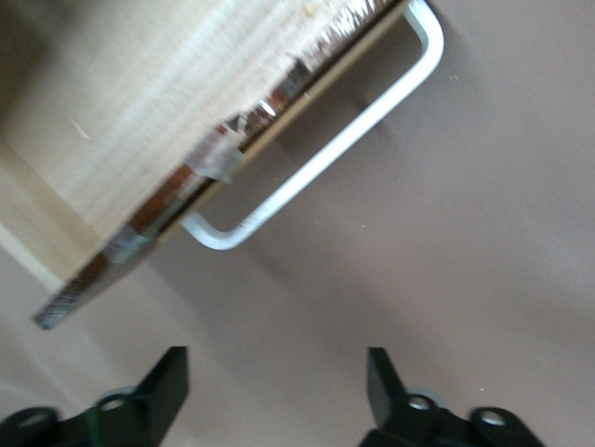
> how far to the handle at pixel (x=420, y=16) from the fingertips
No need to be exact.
0.18 m
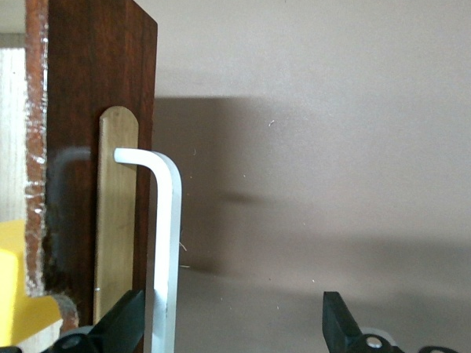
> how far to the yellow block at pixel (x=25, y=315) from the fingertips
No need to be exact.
0.10 m
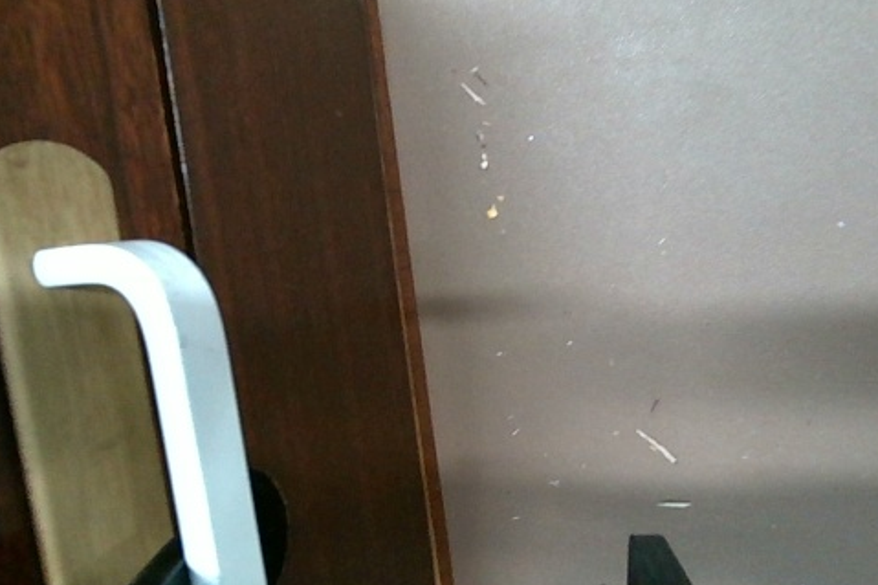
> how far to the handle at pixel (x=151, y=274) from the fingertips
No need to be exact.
0.09 m
